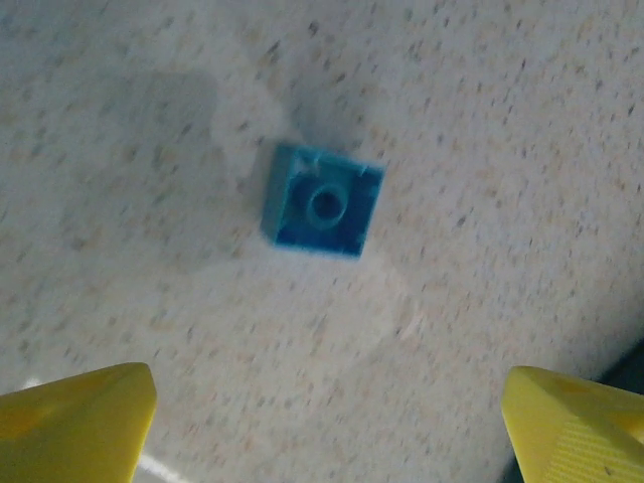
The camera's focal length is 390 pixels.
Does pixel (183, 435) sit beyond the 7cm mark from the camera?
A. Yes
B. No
A
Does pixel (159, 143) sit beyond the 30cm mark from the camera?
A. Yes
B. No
B
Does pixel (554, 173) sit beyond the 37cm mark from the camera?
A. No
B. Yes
A
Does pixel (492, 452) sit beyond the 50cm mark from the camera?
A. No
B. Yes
A
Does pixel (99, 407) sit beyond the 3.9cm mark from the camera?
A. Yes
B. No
A
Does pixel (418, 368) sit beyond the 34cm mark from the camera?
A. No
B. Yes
A
